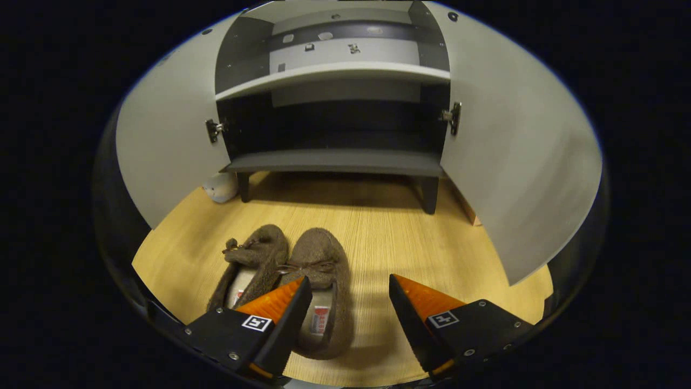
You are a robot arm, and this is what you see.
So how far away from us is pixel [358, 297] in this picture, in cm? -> Somewhere near 21.0 cm.
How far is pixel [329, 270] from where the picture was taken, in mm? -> It's roughly 206 mm from the lens.
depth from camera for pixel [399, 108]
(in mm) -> Pixel [399, 108] sits about 517 mm away.
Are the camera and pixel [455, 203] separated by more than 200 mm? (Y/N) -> Y.
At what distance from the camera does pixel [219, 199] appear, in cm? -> About 38.6 cm.
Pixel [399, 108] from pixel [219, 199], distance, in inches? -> I get 26.1 in.
